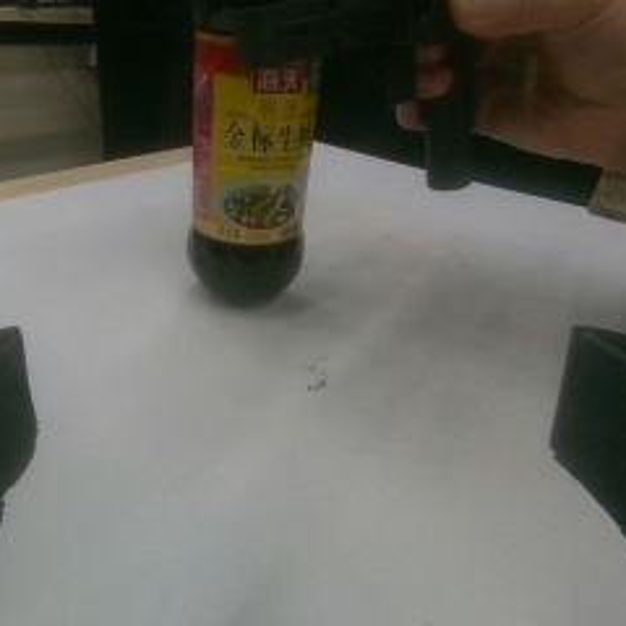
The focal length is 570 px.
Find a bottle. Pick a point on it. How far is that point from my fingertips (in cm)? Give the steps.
Where the fingertips would meet: pixel (286, 345), depth ~ 11.2 cm
Bottle: pixel (256, 103), depth ~ 25.4 cm
Ahead = object depth - fingertip depth = 25.4 - 11.2 = 14.2 cm
Right of the fingertips ~ 0.0 cm
Down from the fingertips ~ -10.1 cm
Straight-line distance = sqrt(ahead**2 + right**2 + down**2) = sqrt(14.2**2 + 0.0**2 + (-10.1)**2) = 17.4 cm
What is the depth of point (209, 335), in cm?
29.4
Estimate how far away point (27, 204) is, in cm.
43.3
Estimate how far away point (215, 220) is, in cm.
28.6
